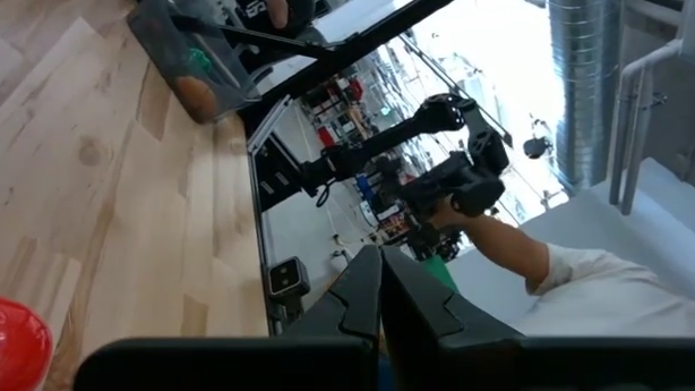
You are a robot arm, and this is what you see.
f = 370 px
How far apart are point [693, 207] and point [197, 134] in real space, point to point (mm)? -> Approx. 3828 millimetres
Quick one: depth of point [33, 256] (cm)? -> Approx. 23.1 centimetres
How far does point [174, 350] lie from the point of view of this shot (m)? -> Approx. 0.034 metres
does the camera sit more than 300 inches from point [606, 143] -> Nope
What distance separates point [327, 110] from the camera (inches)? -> Approx. 176.2 inches
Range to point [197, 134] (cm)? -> Approx. 55.1 centimetres
